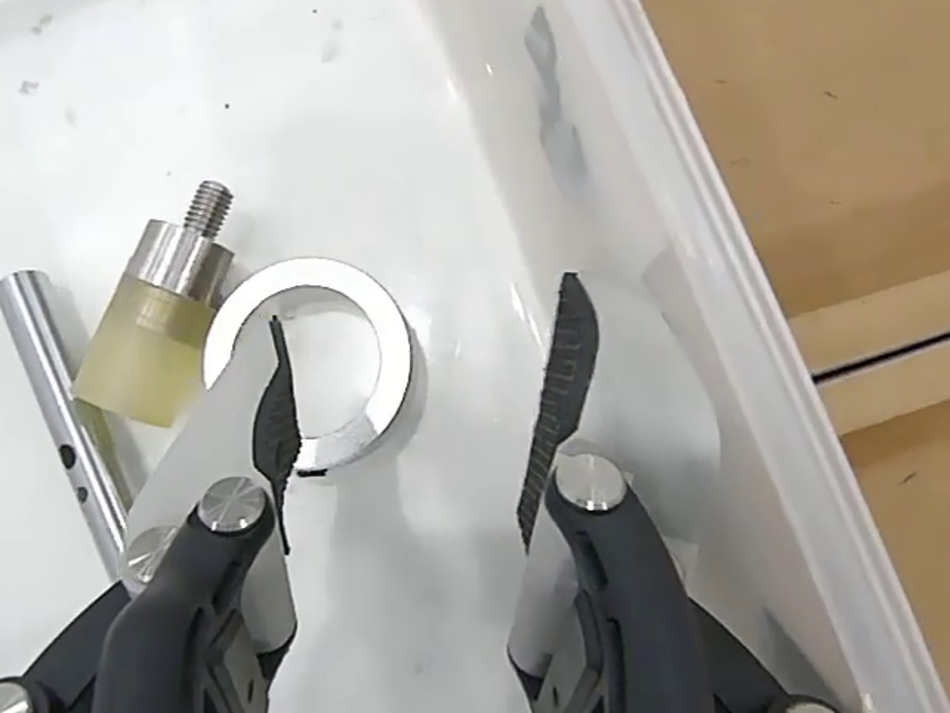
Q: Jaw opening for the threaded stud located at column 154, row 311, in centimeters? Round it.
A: 2 centimeters.
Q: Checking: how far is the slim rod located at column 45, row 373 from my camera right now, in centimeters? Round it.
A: 18 centimeters.
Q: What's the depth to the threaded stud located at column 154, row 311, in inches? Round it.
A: 7 inches.
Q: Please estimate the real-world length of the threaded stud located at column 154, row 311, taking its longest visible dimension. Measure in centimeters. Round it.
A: 6 centimeters.
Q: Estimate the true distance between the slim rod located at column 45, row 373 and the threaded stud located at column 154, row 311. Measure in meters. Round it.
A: 0.04 meters.
